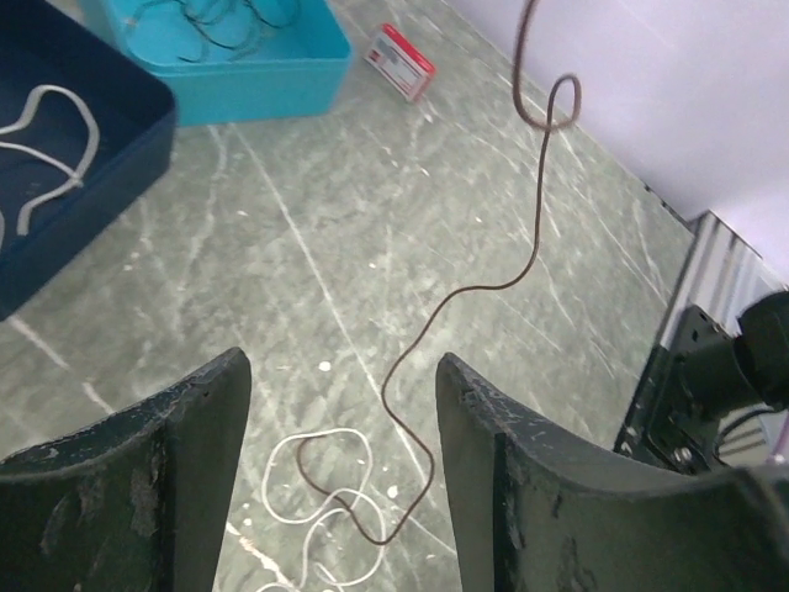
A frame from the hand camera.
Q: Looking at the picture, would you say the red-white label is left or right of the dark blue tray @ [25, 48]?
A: right
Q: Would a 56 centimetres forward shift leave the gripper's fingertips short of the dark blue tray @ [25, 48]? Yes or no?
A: no
